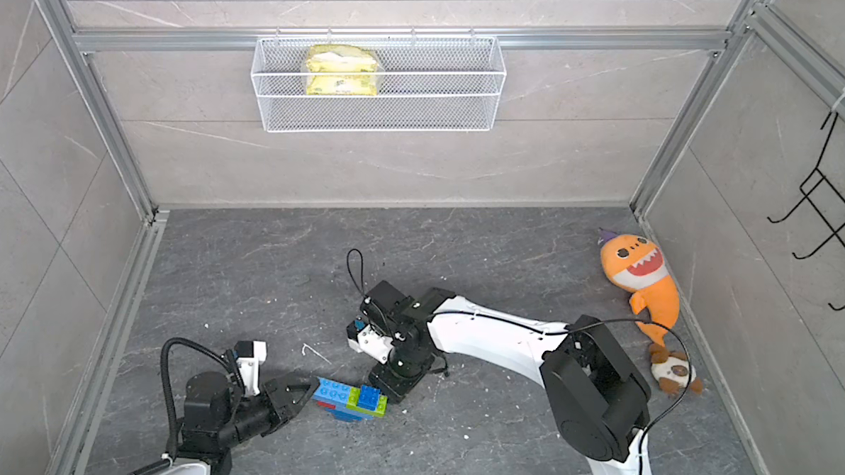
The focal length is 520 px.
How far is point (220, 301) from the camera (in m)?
1.069
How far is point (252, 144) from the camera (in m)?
1.136
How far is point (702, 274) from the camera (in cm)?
108.4
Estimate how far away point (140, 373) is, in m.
0.971
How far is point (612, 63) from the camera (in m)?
0.991
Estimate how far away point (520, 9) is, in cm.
91.0
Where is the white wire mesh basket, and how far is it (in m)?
(299, 84), 0.907 m
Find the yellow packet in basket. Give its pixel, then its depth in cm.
(321, 58), 88.0 cm
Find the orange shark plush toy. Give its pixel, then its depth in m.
(636, 266), 1.019 m
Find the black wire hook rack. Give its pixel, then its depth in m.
(817, 189), 0.773 m
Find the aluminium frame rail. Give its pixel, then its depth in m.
(79, 33), 0.930 m
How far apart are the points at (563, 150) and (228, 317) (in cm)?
80.4
